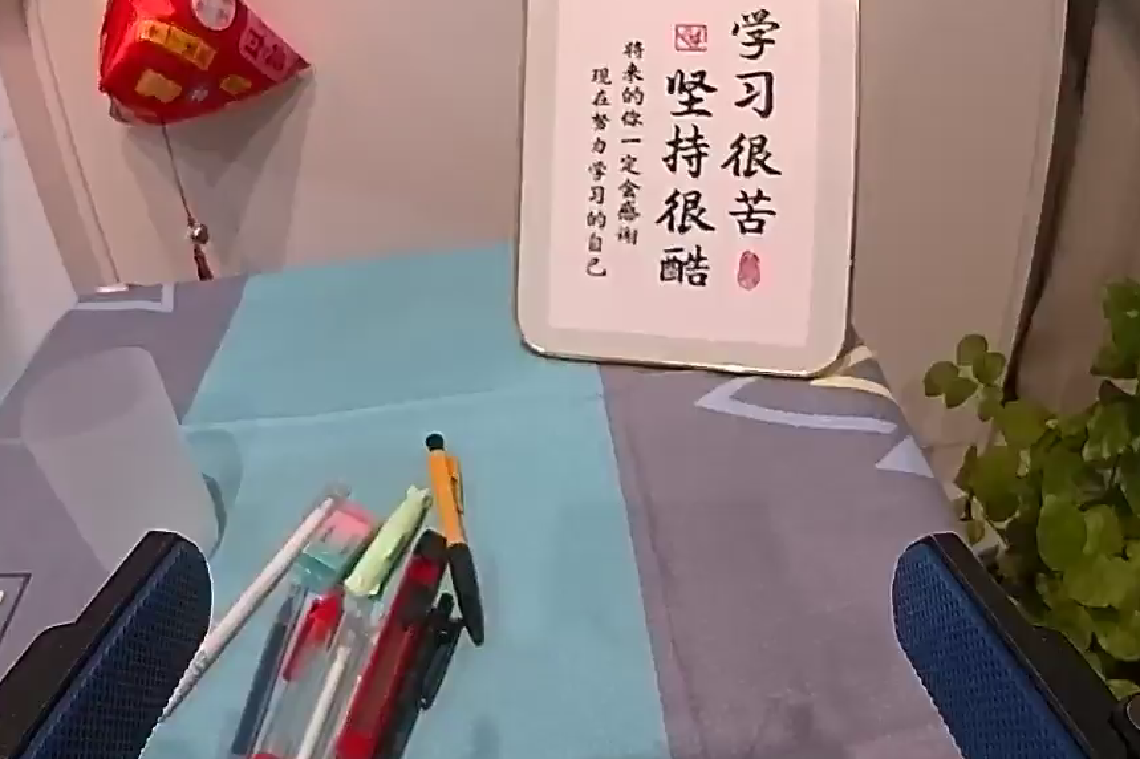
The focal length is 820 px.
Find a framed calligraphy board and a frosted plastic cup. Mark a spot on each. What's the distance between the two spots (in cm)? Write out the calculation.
Framed calligraphy board: pixel (688, 80), depth ≈ 44.0 cm
Frosted plastic cup: pixel (90, 463), depth ≈ 30.8 cm
Offset across the image ≈ 33.5 cm
Depth offset = 44.0 - 30.8 = 13.2 cm
Straight-line distance = √(offset across the image² + depth offset²) = √(33.5² + 13.2²) = 36.0 cm
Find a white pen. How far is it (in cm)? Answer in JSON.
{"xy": [244, 608], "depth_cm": 33.4}
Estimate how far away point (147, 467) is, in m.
0.326
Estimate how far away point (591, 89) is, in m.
0.457
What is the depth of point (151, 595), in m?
0.087
